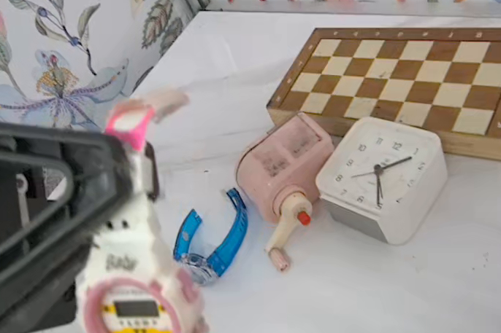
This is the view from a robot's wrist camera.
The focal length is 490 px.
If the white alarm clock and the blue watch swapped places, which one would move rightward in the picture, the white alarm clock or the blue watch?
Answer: the blue watch
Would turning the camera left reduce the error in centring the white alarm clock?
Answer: no
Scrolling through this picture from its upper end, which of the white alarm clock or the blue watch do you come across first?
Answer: the white alarm clock
